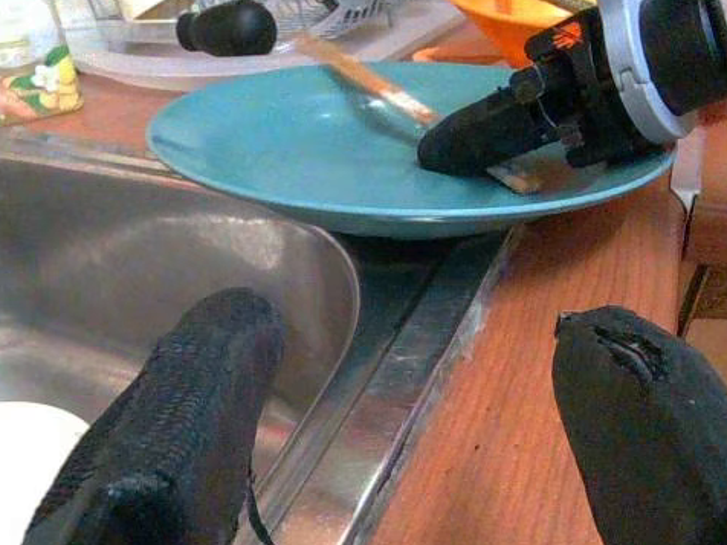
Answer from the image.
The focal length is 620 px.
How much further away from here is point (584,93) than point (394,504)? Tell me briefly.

Approximately 8.9 cm.

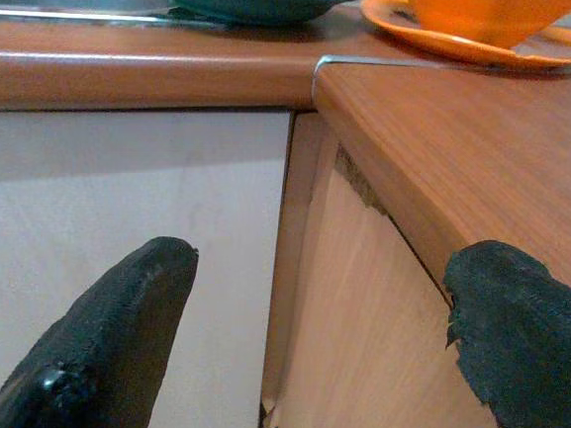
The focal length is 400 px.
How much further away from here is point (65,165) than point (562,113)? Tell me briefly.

Approximately 5.7 cm.

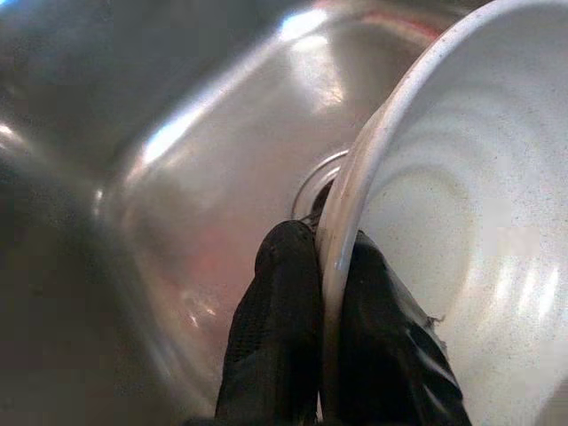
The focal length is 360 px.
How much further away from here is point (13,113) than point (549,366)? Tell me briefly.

Approximately 7.4 cm.

